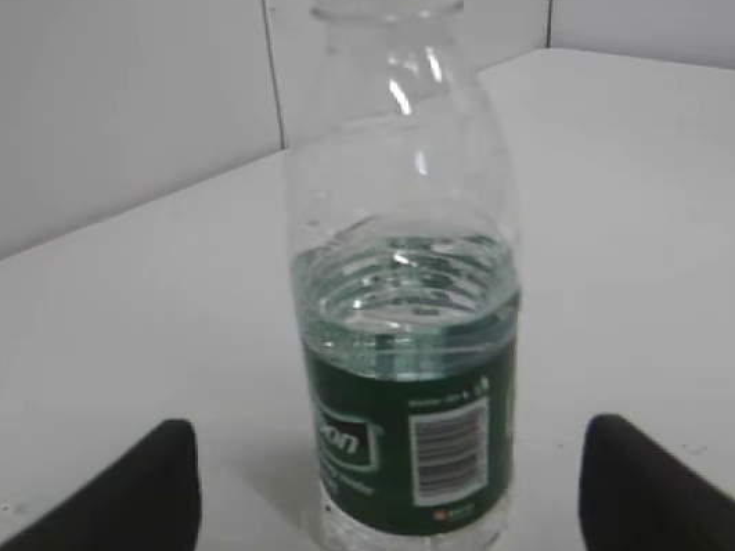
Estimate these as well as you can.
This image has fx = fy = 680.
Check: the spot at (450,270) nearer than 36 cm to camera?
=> yes
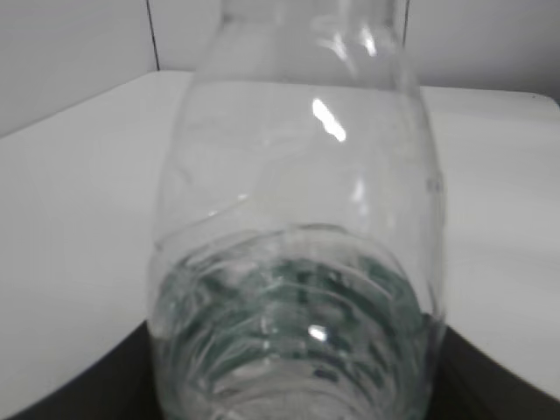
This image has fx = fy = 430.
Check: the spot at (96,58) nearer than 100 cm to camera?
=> yes
